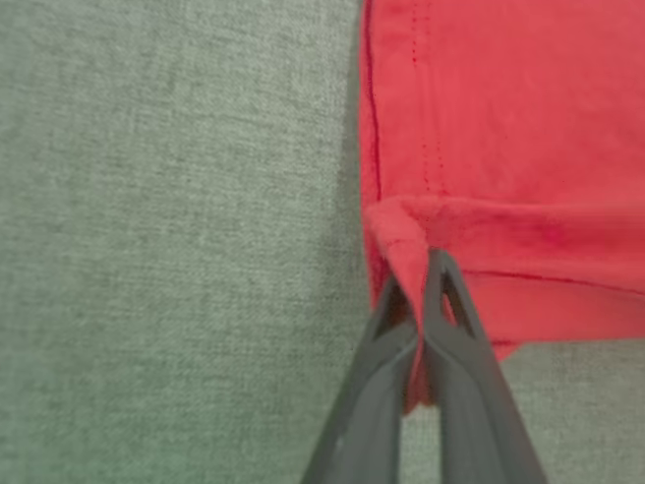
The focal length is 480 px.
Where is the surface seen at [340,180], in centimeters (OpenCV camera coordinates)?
(0.5, -1.6, 12.4)

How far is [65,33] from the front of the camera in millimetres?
116

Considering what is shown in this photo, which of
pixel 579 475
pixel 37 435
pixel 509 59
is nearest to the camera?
pixel 37 435

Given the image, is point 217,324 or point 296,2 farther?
point 296,2

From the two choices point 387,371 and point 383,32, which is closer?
point 387,371

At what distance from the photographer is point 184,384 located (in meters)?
0.106

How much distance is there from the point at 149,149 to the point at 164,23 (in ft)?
0.107

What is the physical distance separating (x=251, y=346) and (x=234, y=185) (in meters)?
0.037

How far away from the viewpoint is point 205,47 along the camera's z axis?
123 millimetres

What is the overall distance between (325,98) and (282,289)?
0.052 m

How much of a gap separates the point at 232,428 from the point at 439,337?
0.052 m

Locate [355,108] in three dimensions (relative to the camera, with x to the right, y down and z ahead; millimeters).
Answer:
(9, -36, 130)

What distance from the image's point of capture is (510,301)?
0.431 feet

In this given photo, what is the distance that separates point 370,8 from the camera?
5.52 inches

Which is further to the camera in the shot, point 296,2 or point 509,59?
point 509,59

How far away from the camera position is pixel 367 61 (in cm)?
13.6

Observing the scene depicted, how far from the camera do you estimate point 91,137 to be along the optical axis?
0.112 m

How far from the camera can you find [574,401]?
0.129 m

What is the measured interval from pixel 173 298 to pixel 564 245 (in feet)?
0.369

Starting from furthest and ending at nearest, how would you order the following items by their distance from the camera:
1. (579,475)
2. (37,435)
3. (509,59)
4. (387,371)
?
(509,59)
(579,475)
(37,435)
(387,371)

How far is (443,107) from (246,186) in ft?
0.216

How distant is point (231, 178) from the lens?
0.118 metres

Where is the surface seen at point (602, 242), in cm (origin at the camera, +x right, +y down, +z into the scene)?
(9.2, 0.0, 14.4)
